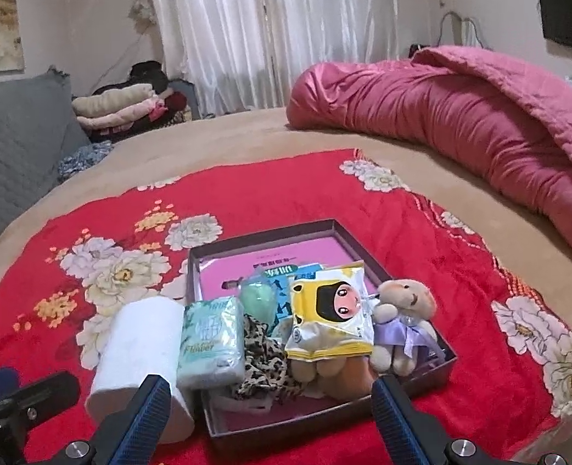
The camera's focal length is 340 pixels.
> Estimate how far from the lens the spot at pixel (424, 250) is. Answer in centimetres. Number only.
45.5
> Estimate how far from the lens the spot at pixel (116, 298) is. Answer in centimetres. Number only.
44.3
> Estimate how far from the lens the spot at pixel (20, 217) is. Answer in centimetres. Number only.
90.8
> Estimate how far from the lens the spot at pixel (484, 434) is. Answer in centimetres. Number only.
22.8
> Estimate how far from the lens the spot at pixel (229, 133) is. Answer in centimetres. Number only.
137.9
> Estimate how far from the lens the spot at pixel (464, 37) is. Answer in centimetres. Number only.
266.4
